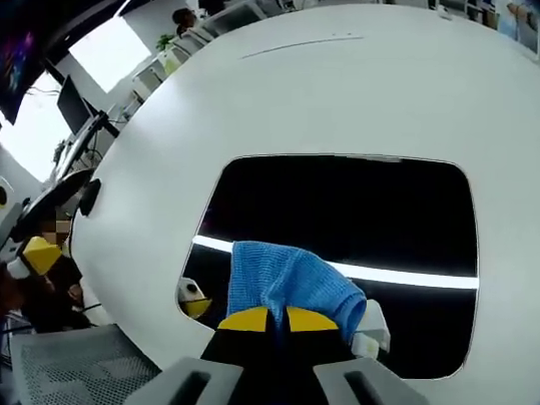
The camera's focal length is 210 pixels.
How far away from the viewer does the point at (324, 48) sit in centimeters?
31.3 cm
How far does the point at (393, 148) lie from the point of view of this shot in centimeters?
15.9 cm
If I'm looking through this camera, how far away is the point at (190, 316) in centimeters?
14.9 cm
